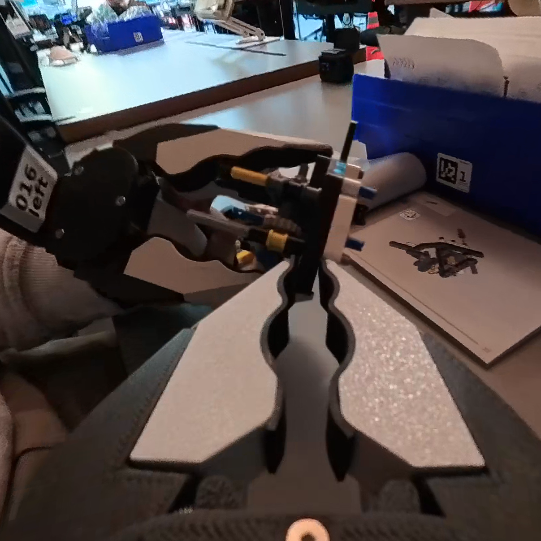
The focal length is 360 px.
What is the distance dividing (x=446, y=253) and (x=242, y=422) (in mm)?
267

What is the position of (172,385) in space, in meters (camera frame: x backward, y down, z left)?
(-0.080, 0.025, 0.021)

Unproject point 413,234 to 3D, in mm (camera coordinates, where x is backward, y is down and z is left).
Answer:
(-313, -31, -130)

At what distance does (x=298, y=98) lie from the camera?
0.75 m

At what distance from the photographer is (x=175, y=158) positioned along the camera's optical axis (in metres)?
0.22

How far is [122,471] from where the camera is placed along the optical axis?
0.06m

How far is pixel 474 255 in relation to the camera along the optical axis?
0.28 m

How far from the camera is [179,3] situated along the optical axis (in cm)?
479.4

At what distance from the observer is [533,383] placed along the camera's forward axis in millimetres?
186

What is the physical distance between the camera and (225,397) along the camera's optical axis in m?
0.08

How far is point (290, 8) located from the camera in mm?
1622

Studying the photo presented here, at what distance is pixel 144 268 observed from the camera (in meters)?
0.20

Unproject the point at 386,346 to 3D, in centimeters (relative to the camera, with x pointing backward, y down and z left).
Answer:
(-8.6, 1.9, -2.9)

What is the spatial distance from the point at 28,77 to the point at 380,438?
6.593ft
